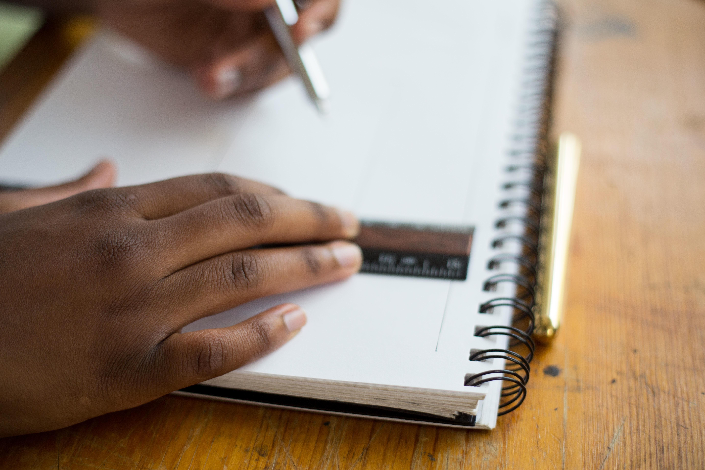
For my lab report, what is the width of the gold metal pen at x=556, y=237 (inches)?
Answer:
0.4 inches
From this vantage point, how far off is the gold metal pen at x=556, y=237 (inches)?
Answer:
10.8 inches
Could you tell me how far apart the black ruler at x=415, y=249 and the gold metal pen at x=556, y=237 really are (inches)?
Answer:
2.2 inches
